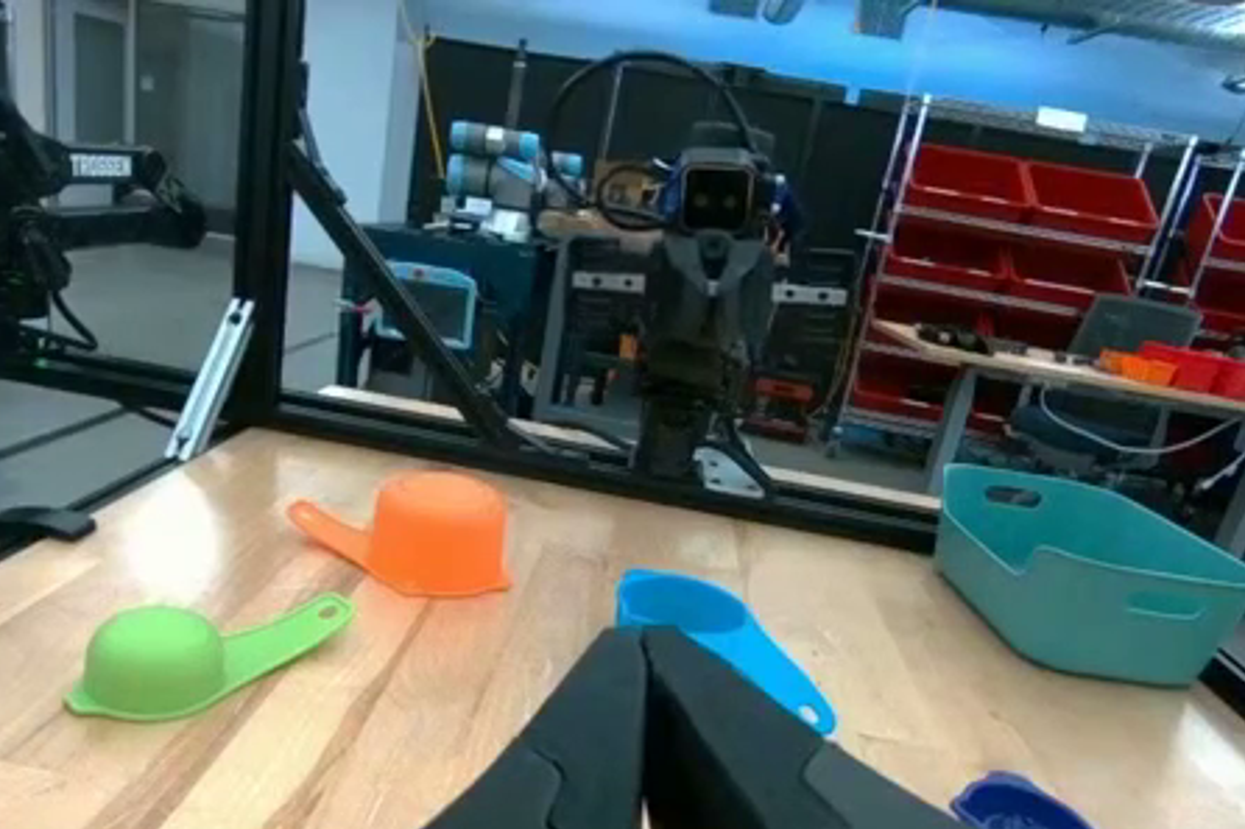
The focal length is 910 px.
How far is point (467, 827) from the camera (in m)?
0.060
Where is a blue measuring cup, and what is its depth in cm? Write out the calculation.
Location: (662, 598)
Edge pixels: (621, 580), (810, 682)
Size in pixels = sqrt((810 - 621)^2 + (682 - 580)^2) = 215 px
Physical size: about 10.8 cm
Distance = focal length * physical size / size in pixels = 910 * 10.8 / 215 = 45.7 cm
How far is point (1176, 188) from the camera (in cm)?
376.0
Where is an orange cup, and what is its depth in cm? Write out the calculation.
Location: (425, 548)
Edge pixels: (399, 478), (399, 590)
Size in pixels = 590 - 478 = 112 px
Physical size: about 6.7 cm
Distance = focal length * physical size / size in pixels = 910 * 6.7 / 112 = 54.4 cm
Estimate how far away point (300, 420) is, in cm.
76.4
